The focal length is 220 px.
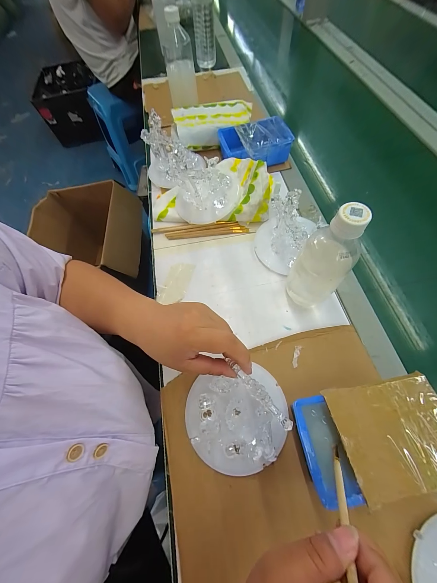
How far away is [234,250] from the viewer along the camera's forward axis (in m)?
0.419

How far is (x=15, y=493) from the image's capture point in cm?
15.6

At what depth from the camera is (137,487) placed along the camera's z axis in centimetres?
24.2

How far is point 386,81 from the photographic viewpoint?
60.5 centimetres

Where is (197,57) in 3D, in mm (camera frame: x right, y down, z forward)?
(-70, -766, 734)

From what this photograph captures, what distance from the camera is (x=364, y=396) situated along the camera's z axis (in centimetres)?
24.5

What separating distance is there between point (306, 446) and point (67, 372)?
249 mm

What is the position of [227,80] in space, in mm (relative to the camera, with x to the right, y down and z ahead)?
(27, -657, 699)

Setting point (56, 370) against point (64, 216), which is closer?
point (56, 370)

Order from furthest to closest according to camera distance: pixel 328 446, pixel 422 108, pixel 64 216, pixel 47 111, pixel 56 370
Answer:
pixel 47 111
pixel 64 216
pixel 422 108
pixel 328 446
pixel 56 370

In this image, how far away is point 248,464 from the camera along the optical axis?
0.263m

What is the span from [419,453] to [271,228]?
355 millimetres

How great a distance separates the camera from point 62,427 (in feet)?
0.642

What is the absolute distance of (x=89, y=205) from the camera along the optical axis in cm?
116.0

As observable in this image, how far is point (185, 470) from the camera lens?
27.5 centimetres

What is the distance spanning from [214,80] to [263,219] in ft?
2.009

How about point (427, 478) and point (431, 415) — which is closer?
point (427, 478)

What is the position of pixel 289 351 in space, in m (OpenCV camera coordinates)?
(0.103, 0.089, 0.326)

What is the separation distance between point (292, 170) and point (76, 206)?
1.138 metres

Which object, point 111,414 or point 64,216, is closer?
point 111,414

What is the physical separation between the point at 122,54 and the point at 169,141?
1166mm

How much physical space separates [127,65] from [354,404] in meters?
1.636

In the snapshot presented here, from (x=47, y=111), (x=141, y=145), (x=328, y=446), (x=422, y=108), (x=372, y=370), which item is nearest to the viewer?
(x=328, y=446)
